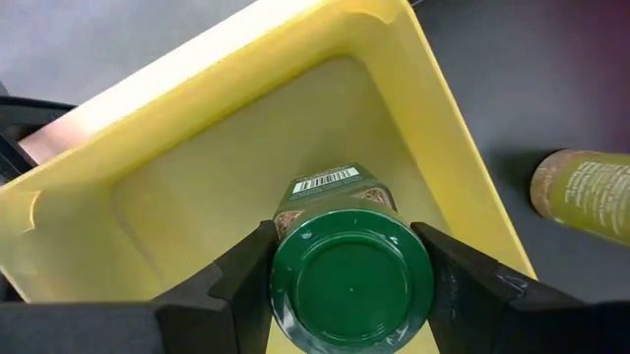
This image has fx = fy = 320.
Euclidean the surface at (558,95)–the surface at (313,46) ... 14.4cm.
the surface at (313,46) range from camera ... 14.2cm.
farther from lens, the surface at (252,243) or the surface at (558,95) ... The surface at (558,95).
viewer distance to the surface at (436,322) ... 8.7cm.
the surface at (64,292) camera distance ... 13.1cm.
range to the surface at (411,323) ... 7.5cm.
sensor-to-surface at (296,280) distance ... 7.4cm.
